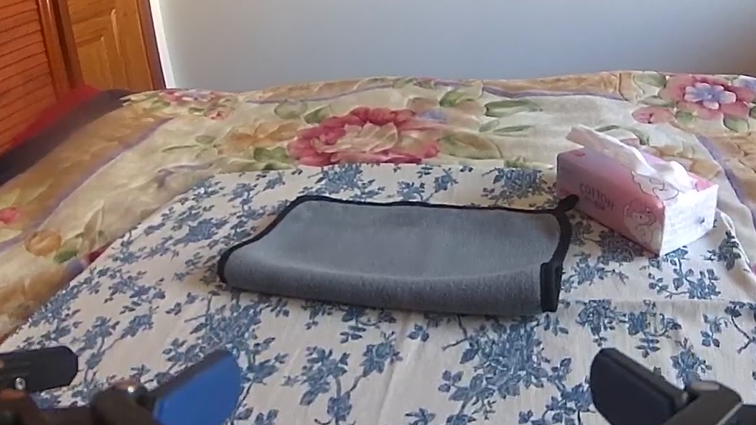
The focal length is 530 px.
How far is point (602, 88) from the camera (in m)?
0.947
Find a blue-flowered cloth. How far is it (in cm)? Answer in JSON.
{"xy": [357, 404], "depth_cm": 33.9}
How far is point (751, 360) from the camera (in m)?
0.330
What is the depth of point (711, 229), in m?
0.492
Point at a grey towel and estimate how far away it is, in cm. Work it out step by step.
Pixel: (380, 255)
Edges: (226, 252), (563, 259)
Span in the image = √((563 − 226)² + (259 − 252)²) = 337 px
True span ≈ 30.5 cm
Distance = focal length × true span ÷ span in the image = 530 × 30.5 ÷ 337 = 48.0 cm
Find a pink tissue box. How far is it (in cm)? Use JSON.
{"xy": [660, 216], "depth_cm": 44.4}
